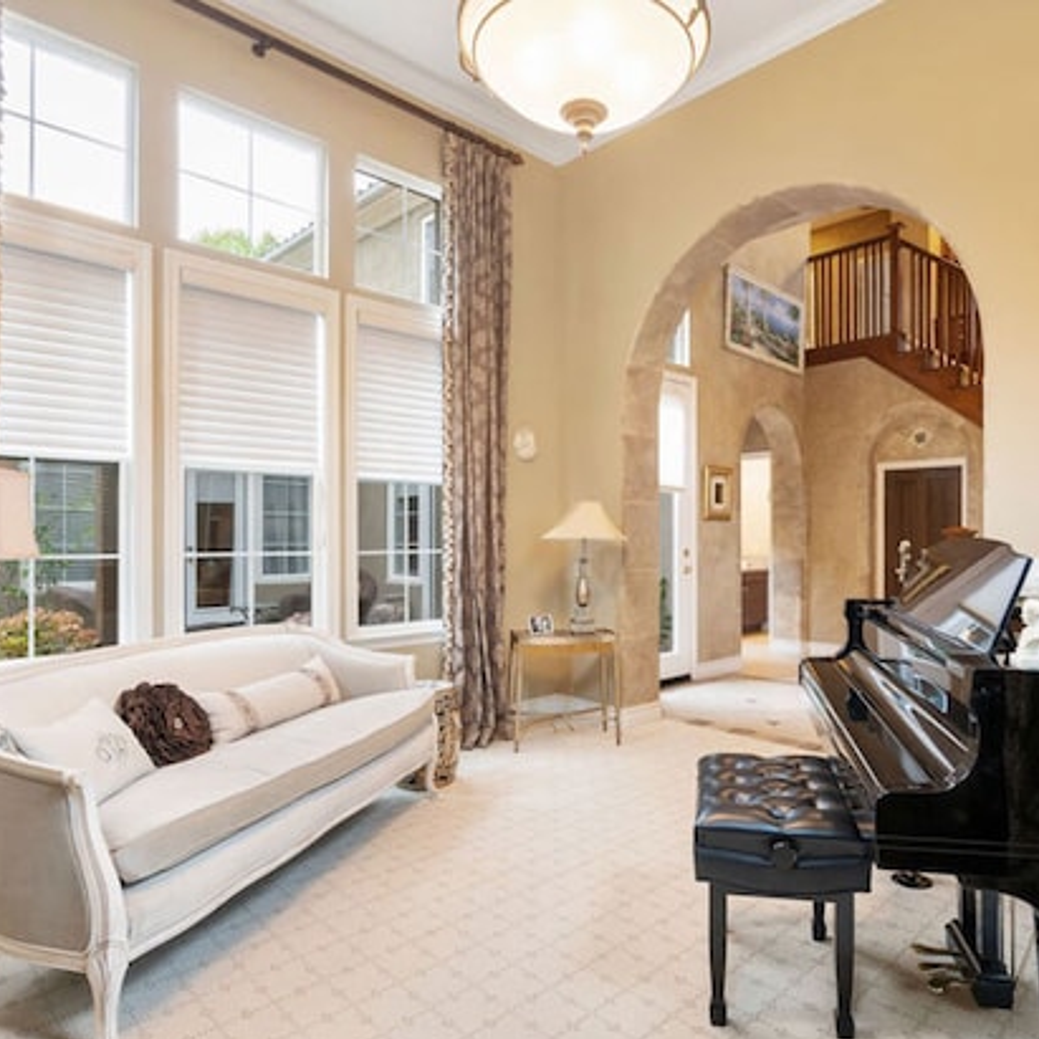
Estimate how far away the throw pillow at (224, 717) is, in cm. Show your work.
Edges: (210, 691), (236, 740)
True size ≈ 22.5 cm
Size in pixels = √((236 − 210)² + (740 − 691)²) = 55 px
Focal length ≈ 750 px
Depth = focal length × true size / size in pixels = 750 × 22.5 / 55 = 306.8 cm
